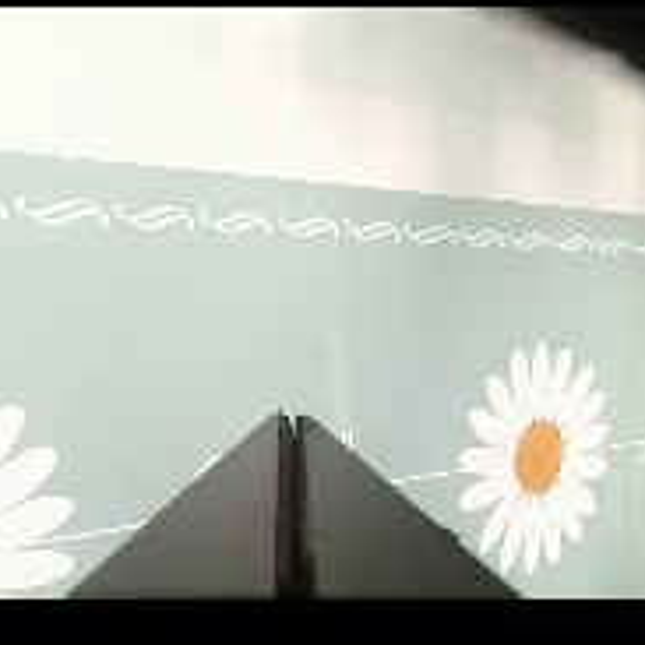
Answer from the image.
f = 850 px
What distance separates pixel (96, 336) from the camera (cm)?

around 30.5 cm

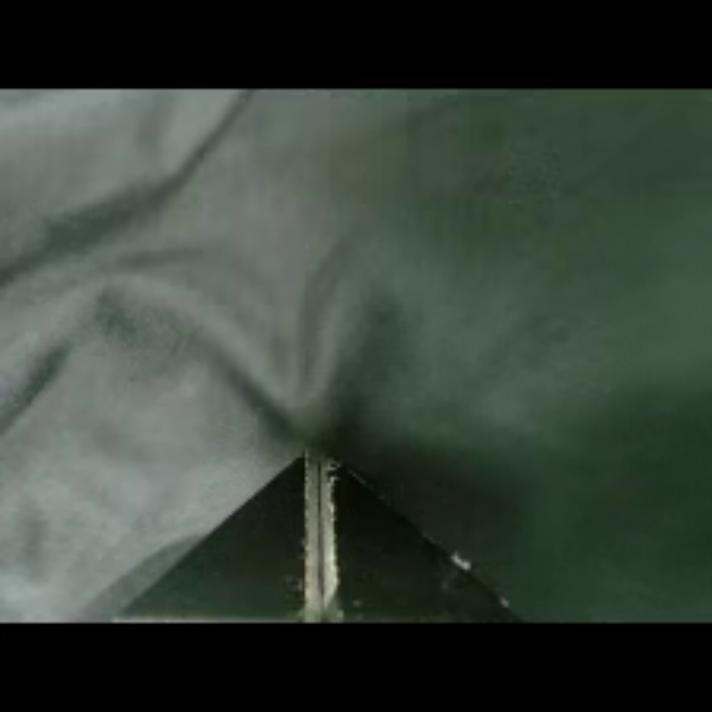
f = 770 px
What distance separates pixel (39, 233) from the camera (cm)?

around 17.2 cm

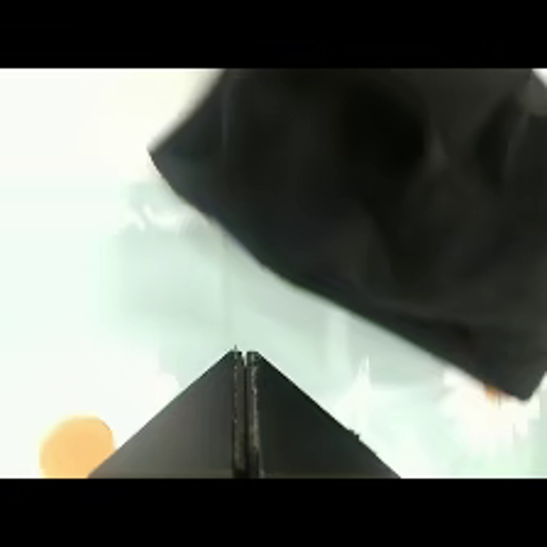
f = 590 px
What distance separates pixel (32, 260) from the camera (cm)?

around 28.0 cm

